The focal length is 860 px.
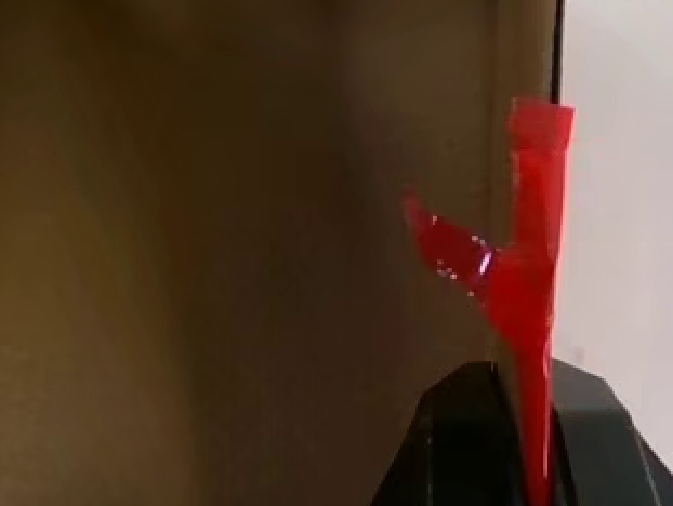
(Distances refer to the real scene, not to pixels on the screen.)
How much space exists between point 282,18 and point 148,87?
2.5cm

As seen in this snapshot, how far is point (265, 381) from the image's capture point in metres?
0.143

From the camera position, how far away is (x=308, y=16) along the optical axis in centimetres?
14.7

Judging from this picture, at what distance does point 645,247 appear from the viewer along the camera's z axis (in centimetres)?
15.1

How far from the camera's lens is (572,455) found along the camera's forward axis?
0.066m

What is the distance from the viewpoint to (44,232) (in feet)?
0.474

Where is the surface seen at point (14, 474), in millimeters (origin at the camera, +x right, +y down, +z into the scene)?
(-53, 37, 147)

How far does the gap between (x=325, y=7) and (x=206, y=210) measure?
39 millimetres

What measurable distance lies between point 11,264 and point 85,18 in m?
0.042

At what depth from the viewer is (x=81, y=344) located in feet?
0.478

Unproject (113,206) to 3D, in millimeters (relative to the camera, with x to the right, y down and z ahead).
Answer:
(-36, -7, 145)

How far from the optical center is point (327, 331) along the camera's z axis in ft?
0.459

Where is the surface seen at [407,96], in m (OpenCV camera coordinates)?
(0.012, -0.026, 0.143)

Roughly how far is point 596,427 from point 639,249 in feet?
0.293

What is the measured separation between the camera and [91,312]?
5.72 inches

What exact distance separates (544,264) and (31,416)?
4.15 inches

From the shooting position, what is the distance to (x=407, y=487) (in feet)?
0.219
